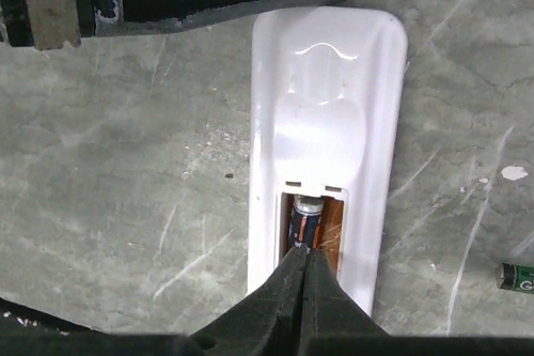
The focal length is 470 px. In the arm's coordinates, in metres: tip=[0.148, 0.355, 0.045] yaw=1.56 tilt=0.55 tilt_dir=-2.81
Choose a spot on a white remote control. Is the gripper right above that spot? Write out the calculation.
White remote control: pixel (328, 106)
Where the gripper would land: (323, 225)
Gap right in the image ≈ 0.002 m
Gap up in the image ≈ 0.044 m
Image right, in the arm's axes = (cos(yaw), sin(yaw)) = (cos(1.56), sin(1.56)) = (0.011, 1.000)
Image up, in the arm's axes = (-sin(yaw), cos(yaw)) = (-1.000, 0.011)
Move = gap right × image right + gap up × image up = 0.002 × (0.011, 1.000) + 0.044 × (-1.000, 0.011) = (-0.044, 0.002) m
Goal = tip + move = (0.148, 0.355) + (-0.044, 0.002) = (0.104, 0.357) m
Length of the move = √((-0.044)² + 0.002²) = 0.044 m
Lined up (within 0.02 m)? 0.044 ≥ 0.02, so no
